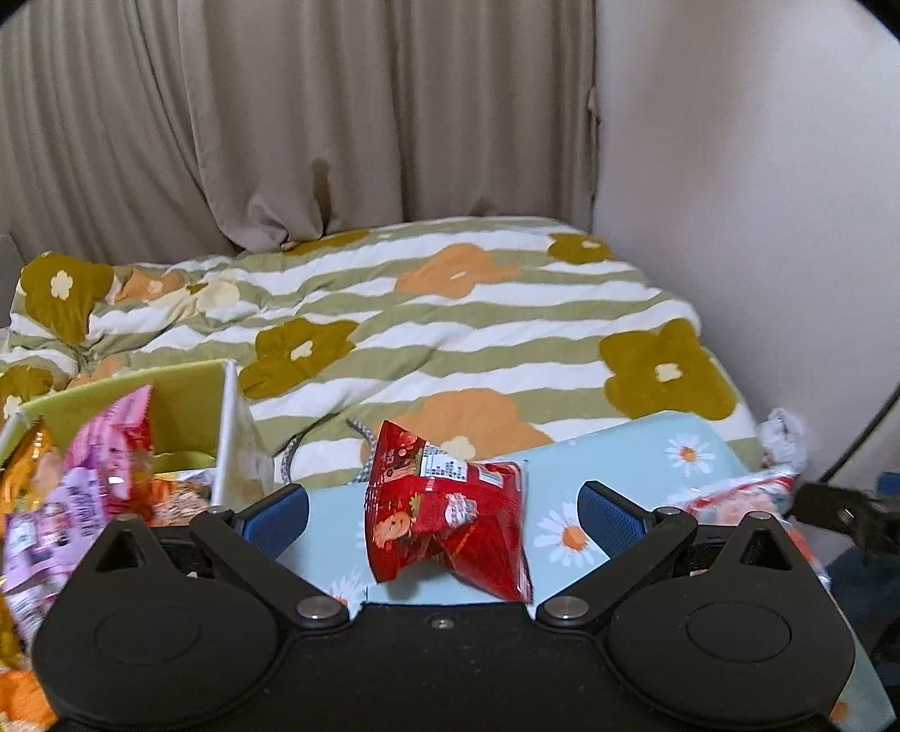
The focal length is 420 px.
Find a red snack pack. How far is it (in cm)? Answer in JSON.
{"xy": [429, 504], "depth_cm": 24.9}
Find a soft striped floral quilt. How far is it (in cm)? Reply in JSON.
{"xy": [495, 337], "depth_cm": 80.0}
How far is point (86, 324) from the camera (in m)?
0.778
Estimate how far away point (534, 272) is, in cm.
95.1
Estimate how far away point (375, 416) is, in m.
0.656
